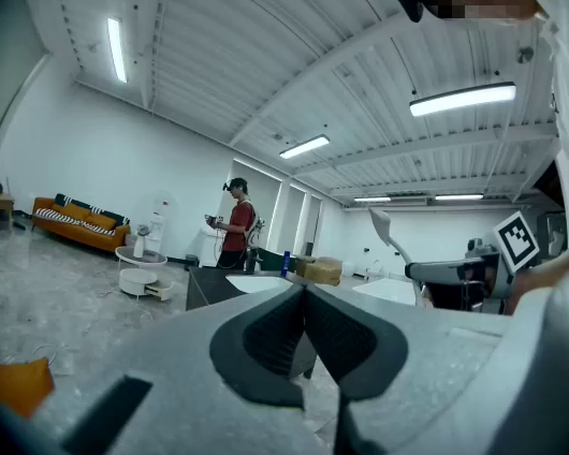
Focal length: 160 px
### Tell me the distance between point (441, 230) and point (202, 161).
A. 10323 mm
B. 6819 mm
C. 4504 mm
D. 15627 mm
B.

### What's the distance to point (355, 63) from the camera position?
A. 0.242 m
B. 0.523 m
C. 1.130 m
C.

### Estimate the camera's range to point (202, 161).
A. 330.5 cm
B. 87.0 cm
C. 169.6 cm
A.

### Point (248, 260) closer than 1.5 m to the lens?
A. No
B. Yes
B.

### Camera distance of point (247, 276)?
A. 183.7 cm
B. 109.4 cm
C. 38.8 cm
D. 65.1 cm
B.

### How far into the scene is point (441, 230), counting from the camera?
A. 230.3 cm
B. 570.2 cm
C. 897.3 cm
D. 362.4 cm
D.

